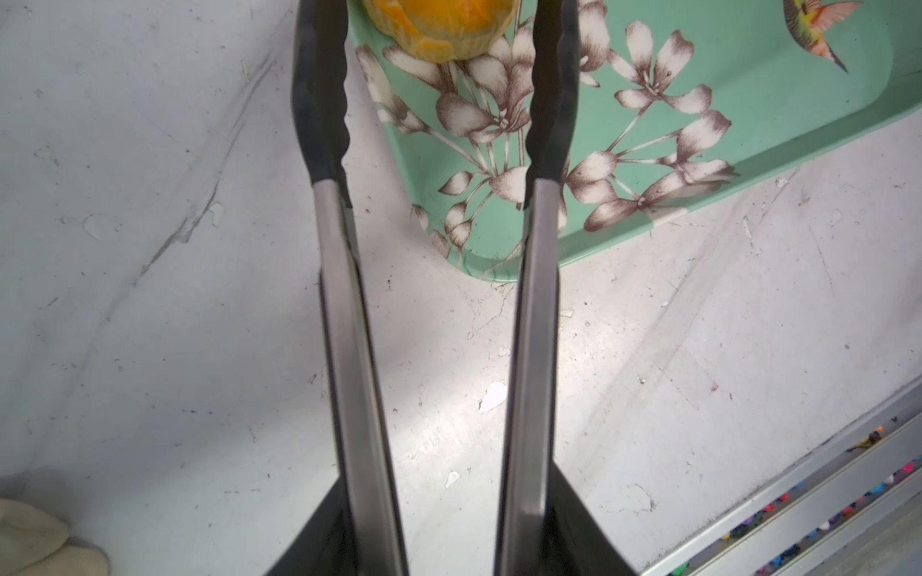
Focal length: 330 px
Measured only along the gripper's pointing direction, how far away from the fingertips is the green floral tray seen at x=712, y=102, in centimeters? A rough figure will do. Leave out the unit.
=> 14
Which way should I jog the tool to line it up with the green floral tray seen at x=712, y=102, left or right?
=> right
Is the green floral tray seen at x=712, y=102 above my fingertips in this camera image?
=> yes
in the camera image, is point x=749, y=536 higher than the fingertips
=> no
